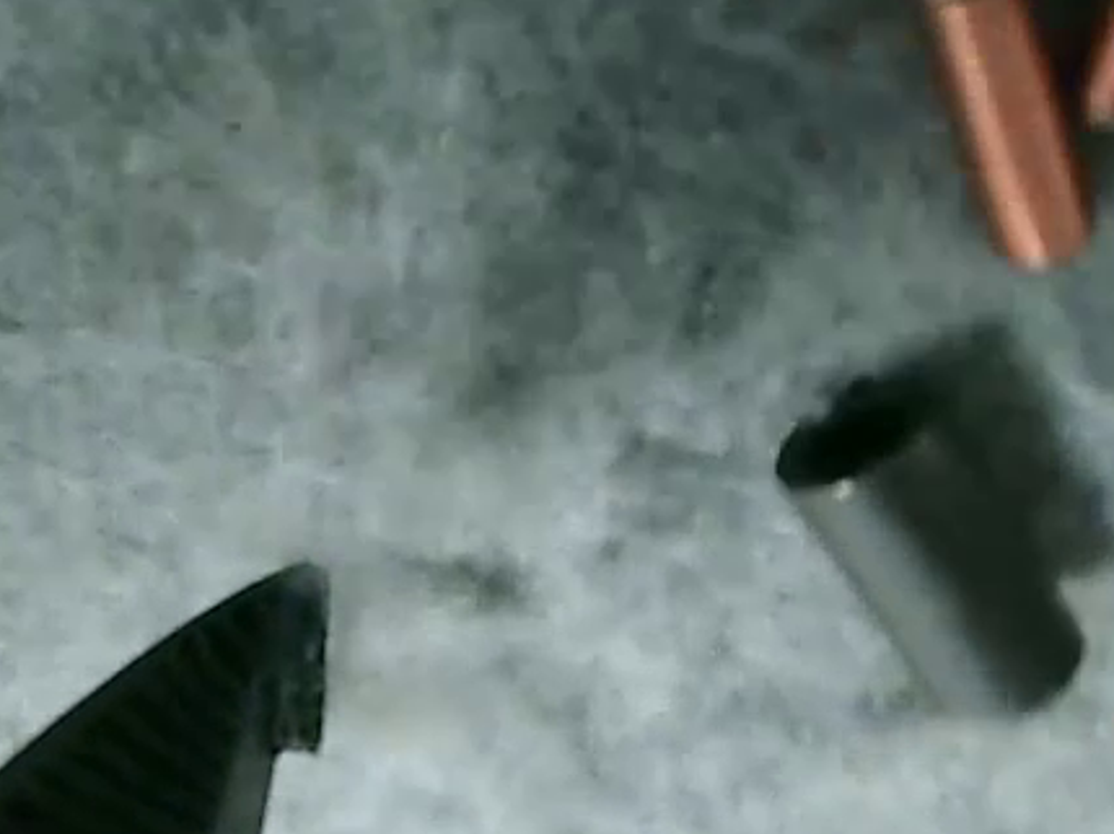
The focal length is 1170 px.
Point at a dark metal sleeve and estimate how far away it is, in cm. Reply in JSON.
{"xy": [941, 560], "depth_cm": 12.5}
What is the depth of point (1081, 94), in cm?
11.2
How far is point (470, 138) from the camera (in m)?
0.125
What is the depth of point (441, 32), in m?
0.121
